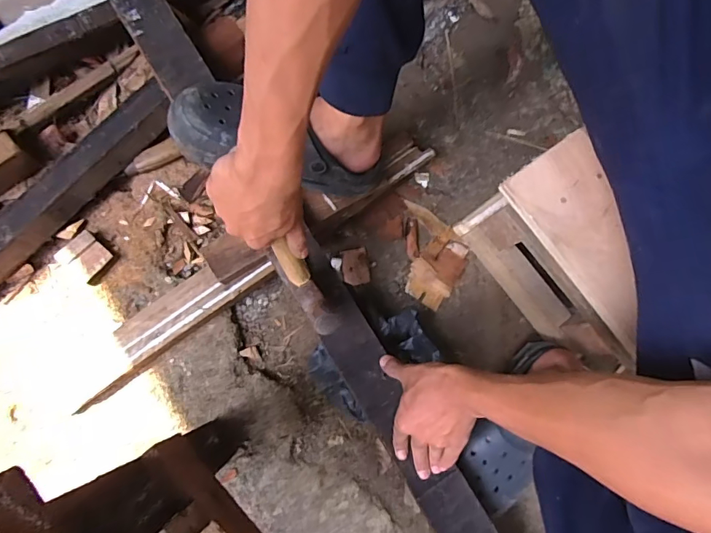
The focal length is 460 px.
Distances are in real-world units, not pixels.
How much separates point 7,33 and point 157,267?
0.383 meters

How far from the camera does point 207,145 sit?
528 millimetres

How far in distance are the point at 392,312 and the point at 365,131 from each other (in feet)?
0.924

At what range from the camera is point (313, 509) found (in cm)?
63.3

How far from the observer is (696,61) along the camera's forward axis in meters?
0.306

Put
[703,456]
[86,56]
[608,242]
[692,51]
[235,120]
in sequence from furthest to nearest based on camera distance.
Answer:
[86,56]
[235,120]
[608,242]
[692,51]
[703,456]

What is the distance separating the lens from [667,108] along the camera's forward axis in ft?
1.047

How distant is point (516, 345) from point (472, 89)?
0.435m

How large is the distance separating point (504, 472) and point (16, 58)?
0.878m

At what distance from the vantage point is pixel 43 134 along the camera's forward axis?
70.2 centimetres

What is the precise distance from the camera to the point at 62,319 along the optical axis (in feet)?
2.194

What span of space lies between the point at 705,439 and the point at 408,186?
1.817 ft

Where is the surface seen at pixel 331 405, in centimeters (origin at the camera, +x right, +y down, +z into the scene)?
(-3.6, 20.8, 68.2)

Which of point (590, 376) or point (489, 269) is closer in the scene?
point (590, 376)

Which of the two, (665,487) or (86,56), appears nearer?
(665,487)

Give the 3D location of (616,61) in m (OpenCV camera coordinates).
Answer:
(0.190, -0.149, 0.332)

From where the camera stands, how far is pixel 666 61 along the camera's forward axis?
1.026 feet

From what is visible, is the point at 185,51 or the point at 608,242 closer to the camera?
the point at 608,242

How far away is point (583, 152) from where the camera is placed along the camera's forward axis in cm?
49.0

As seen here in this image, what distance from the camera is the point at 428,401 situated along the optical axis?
18.79 inches

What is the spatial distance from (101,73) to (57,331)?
1.327 feet

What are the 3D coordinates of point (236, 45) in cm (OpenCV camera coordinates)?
(-17.8, -33.2, 68.5)

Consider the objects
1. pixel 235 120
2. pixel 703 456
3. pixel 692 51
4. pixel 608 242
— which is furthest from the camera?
pixel 235 120
